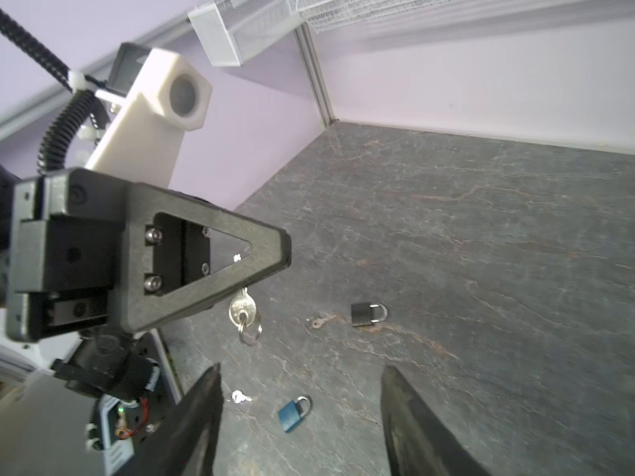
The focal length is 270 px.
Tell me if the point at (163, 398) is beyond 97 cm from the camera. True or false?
false
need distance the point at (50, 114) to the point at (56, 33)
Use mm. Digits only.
133
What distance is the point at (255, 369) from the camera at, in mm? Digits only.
407
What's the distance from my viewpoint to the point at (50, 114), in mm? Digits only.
461
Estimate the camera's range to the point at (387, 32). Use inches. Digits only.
23.7
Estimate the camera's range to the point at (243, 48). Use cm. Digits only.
51.5
